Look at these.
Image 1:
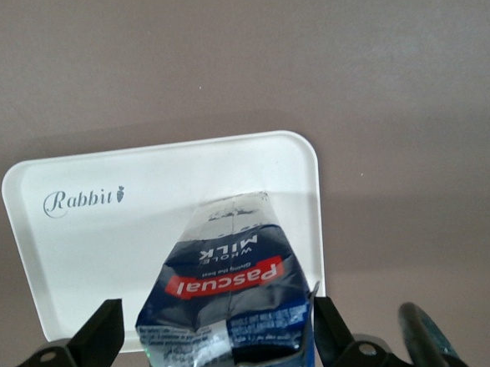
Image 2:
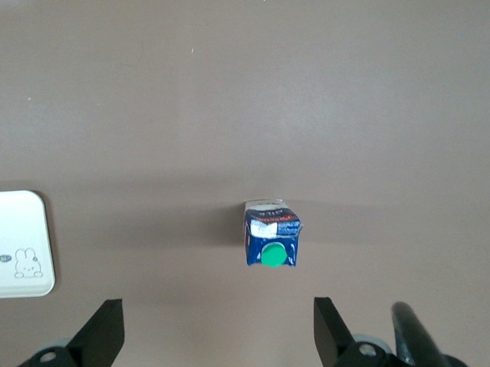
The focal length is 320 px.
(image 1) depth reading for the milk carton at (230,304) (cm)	13.2
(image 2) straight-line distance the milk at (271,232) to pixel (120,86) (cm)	40.3
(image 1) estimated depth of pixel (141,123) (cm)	30.4
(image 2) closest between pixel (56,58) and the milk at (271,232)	milk at (271,232)
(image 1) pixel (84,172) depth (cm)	31.2
